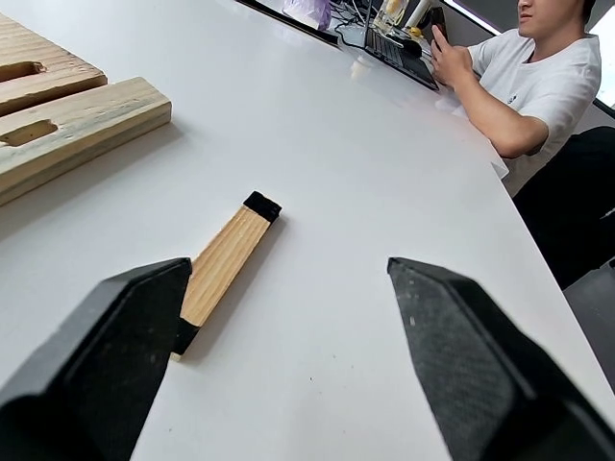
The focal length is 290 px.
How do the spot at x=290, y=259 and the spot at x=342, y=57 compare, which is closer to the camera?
The spot at x=290, y=259.
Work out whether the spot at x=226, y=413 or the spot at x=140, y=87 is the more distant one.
The spot at x=140, y=87.
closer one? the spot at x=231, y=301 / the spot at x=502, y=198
The spot at x=231, y=301.
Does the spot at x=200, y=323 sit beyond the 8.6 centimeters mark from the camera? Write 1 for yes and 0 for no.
1
